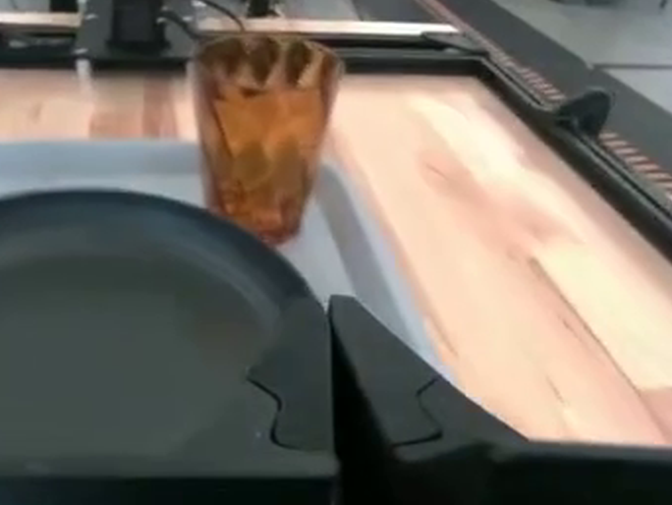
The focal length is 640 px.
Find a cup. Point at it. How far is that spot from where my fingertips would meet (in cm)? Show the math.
Where the fingertips would meet: pixel (311, 330), depth: about 10.9 cm
Cup: pixel (270, 134), depth: about 36.9 cm
Ahead = object depth - fingertip depth = 36.9 - 10.9 = 26.0 cm
Right of the fingertips: about 0.1 cm
Down from the fingertips: about -6.9 cm
Total distance = sqrt(ahead^2 + right^2 + down^2) = sqrt(26.0^2 + 0.1^2 + (-6.9)^2) = 26.9 cm
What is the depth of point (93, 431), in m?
0.265
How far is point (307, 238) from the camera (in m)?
0.411
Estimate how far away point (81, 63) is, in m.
0.614
